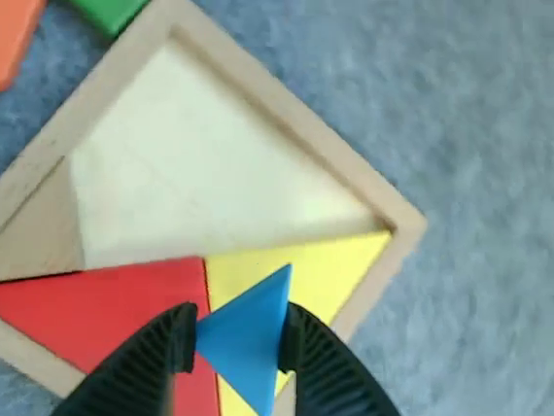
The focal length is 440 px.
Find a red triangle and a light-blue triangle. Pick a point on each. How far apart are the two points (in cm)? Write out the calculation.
Red triangle: pixel (98, 312), depth ≈ 13.2 cm
Light-blue triangle: pixel (246, 345), depth ≈ 10.8 cm
Gap across the image ≈ 4.5 cm
Depth gap = 13.2 - 10.8 = 2.4 cm
Total distance = sqrt(gap across the image^2 + depth gap^2) = sqrt(4.5^2 + 2.4^2) = 5.1 cm
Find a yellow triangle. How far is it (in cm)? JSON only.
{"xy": [331, 267], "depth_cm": 15.3}
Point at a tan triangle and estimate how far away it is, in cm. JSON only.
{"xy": [28, 238], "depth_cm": 12.6}
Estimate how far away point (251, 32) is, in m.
0.151
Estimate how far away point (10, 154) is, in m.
0.133
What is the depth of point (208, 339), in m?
0.111
